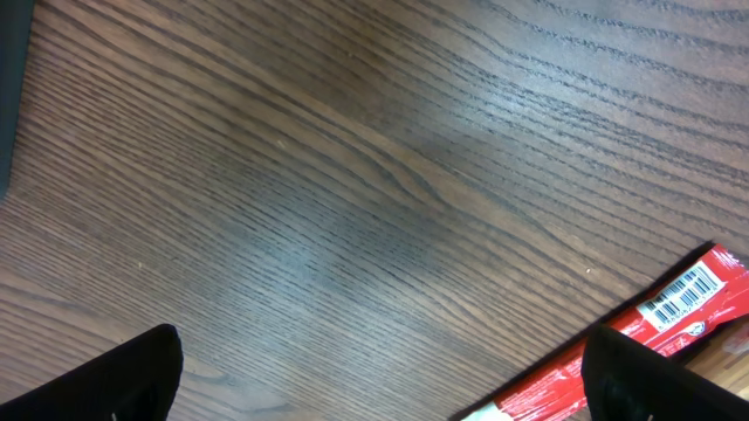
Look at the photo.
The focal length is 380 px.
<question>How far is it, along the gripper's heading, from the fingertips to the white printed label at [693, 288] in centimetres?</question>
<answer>~6.2 cm</answer>
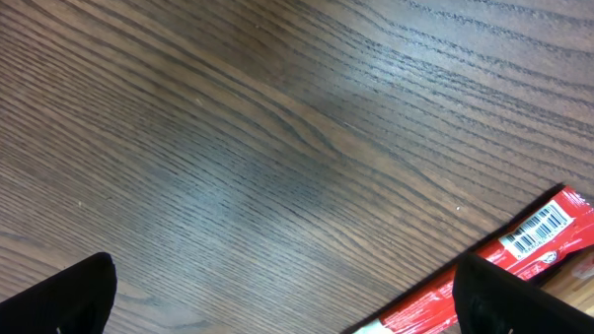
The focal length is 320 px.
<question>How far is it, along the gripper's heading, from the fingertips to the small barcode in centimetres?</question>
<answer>~6.2 cm</answer>
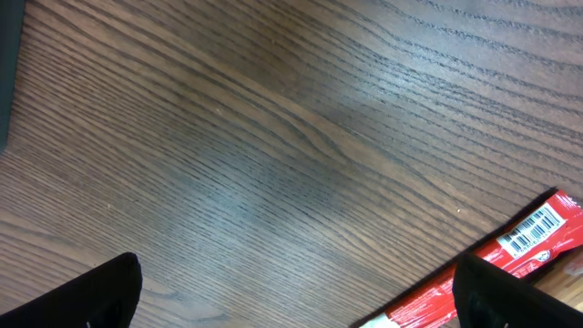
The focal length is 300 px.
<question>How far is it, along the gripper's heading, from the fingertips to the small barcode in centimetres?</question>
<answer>~6.1 cm</answer>
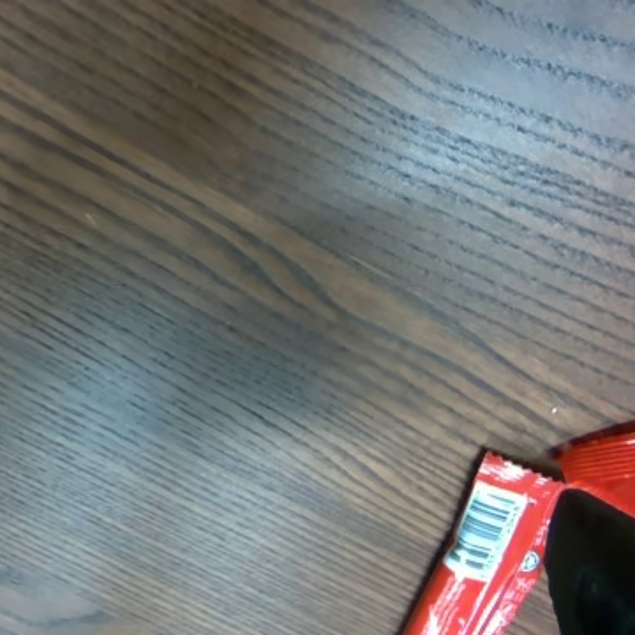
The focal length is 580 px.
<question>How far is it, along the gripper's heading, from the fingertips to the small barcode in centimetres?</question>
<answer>~6.9 cm</answer>
